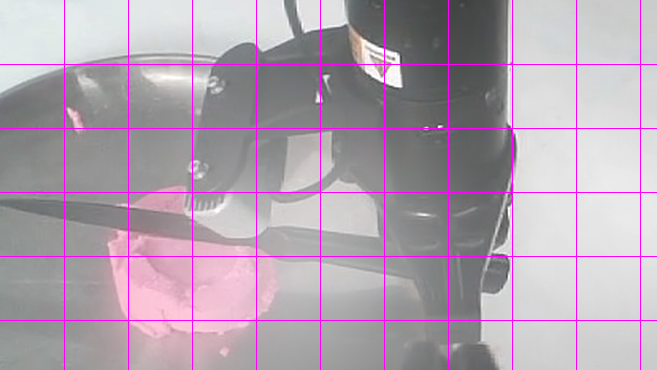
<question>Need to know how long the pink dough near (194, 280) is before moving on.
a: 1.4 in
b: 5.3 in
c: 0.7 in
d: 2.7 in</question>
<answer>d</answer>
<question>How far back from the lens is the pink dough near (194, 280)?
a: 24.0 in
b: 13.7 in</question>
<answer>b</answer>
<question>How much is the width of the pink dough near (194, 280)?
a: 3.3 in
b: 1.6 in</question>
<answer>b</answer>
